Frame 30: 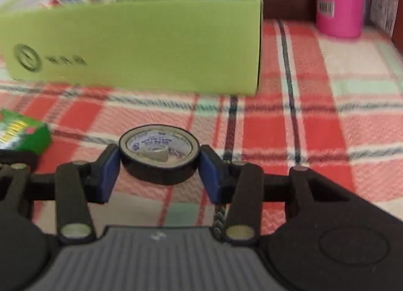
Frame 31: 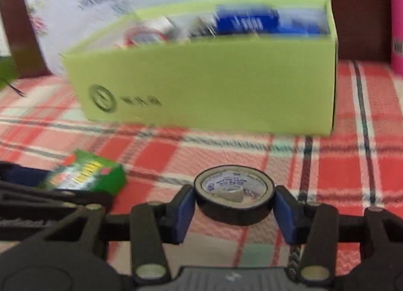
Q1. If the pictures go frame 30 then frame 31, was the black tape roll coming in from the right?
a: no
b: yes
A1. a

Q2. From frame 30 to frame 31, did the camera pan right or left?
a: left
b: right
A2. a

